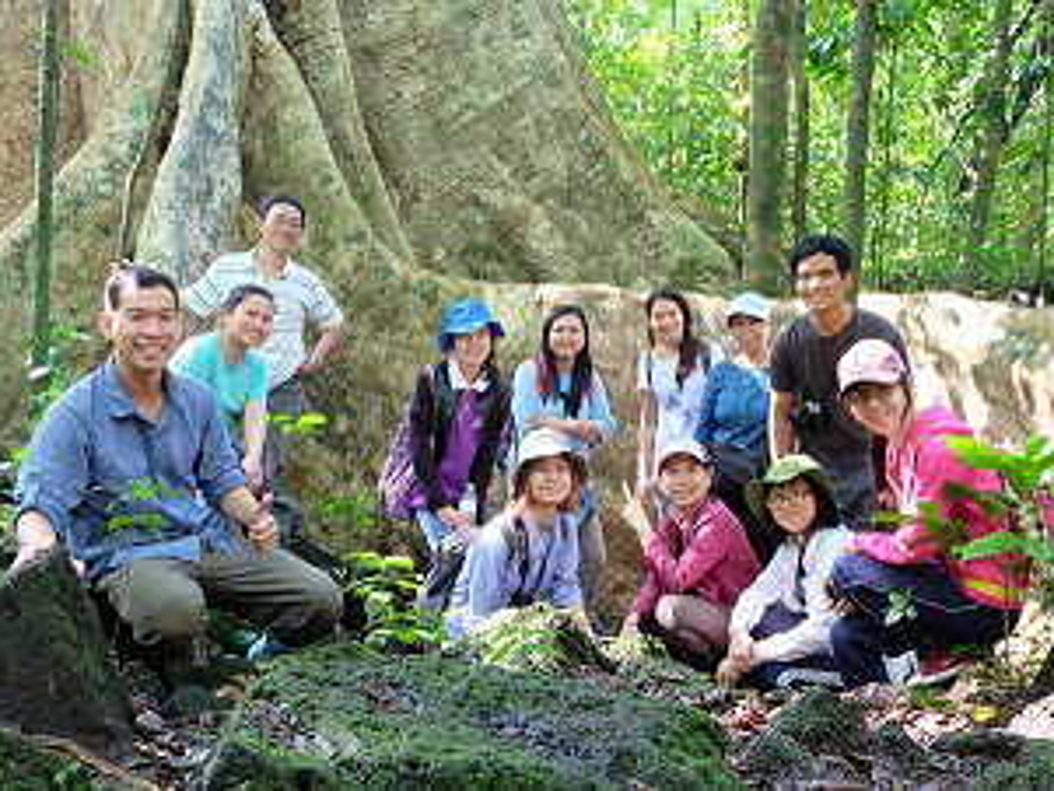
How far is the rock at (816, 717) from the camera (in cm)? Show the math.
Endpoints: (781, 706), (869, 753)
Actual span ~ 27.1 cm
Span in the image = sqrt((869 - 781)**2 + (753 - 706)**2) = 100 px
Focal length ~ 1440 px
Depth = focal length * actual span / span in the image = 1440 * 27.1 / 100 = 390.2 cm
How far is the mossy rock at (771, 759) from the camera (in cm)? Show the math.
Endpoints: (739, 754), (815, 766)
Actual span ~ 19.4 cm
Span in the image = sqrt((815 - 739)**2 + (766 - 754)**2) = 77 px
Depth = focal length * actual span / span in the image = 1440 * 19.4 / 77 = 362.8 cm
